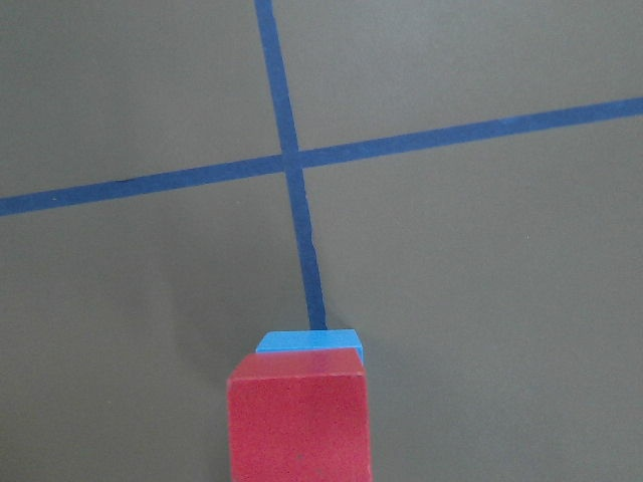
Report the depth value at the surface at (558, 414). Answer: 266 mm
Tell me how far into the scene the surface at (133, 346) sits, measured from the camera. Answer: 264 mm
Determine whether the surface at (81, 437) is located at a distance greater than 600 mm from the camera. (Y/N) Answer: N
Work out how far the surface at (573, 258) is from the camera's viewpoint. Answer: 268 mm
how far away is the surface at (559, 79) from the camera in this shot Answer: 270 mm
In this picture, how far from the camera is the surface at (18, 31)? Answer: 267 mm
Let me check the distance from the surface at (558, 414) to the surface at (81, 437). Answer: 271 mm
